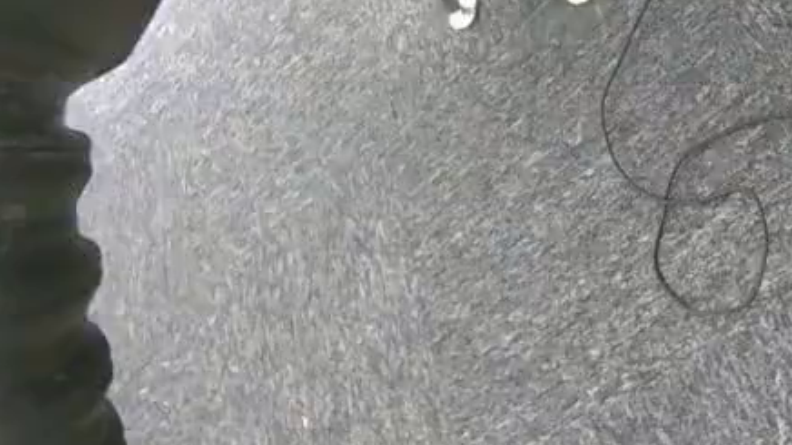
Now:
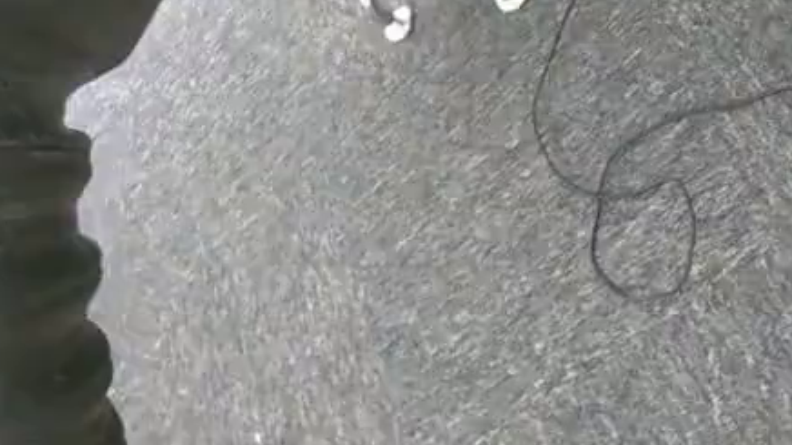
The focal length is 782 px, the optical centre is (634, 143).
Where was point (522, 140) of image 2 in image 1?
[586, 138]
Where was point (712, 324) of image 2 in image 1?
[781, 344]
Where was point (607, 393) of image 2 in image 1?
[665, 407]
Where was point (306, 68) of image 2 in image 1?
[368, 52]
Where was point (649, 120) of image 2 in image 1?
[721, 124]
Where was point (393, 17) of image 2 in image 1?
[458, 4]
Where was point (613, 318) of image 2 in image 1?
[674, 330]
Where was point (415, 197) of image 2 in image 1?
[472, 189]
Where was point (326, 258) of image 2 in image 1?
[380, 246]
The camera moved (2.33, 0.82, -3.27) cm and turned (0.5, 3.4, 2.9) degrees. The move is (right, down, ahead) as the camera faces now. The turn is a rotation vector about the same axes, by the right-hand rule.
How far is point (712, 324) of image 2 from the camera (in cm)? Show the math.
In image 1: (781, 344)
Lens distortion: small
With the camera's turn undone = (781, 344) rotated by (-0.5, -3.4, -2.9) degrees = (744, 343)
Disparity in x = 744 - 712 = 32 px
Pixels from centre = 744 - 634 = 110 px
Depth = (focal length * move right - pixels from centre * move ahead) / disparity = (782 * 2.33 - 110 * (-3.27)) / 32 = (1822.06 - (-359.7)) / 32 = 2181.76 / 32 = 68.2 cm
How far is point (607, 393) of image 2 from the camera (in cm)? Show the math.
In image 1: (665, 407)
Lens distortion: small
With the camera's turn undone = (665, 407) rotated by (-0.5, -3.4, -2.9) degrees = (632, 414)
Disparity in x = 632 - 607 = 25 px
Pixels from centre = 632 - 634 = -2 px
Depth = (focal length * move right - pixels from centre * move ahead) / disparity = (782 * 2.33 - (-2) * (-3.27)) / 25 = (1822.06 - 6.54) / 25 = 1815.52 / 25 = 72.6 cm
